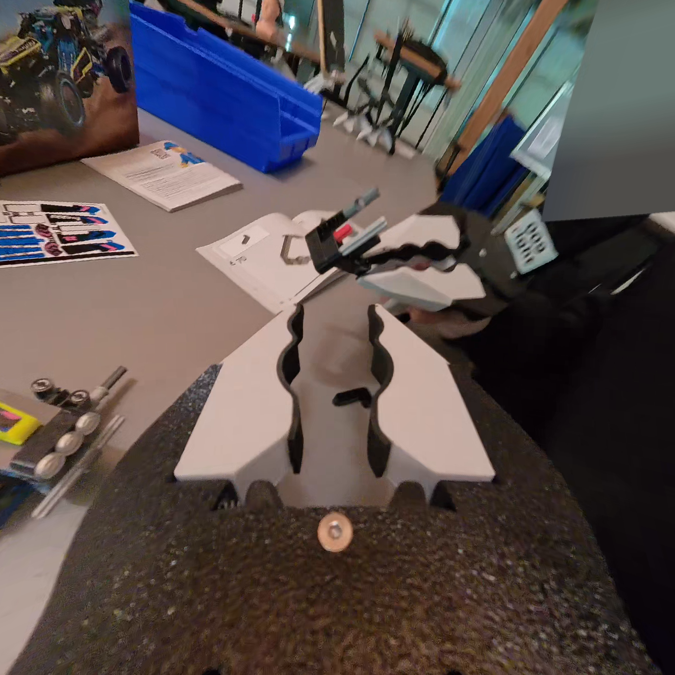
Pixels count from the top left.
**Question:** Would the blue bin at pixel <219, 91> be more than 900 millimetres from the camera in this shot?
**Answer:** no

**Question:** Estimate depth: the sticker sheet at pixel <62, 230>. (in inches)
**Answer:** About 8.7 inches.

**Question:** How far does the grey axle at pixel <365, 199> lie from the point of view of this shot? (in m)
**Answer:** The camera is 0.139 metres from the grey axle at pixel <365, 199>.

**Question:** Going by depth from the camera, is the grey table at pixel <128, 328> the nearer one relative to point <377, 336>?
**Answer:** no

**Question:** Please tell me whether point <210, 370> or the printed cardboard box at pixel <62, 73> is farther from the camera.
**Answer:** The printed cardboard box at pixel <62, 73> is the farther one.

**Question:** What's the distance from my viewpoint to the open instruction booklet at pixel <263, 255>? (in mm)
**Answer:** Roughly 286 millimetres from the viewpoint.

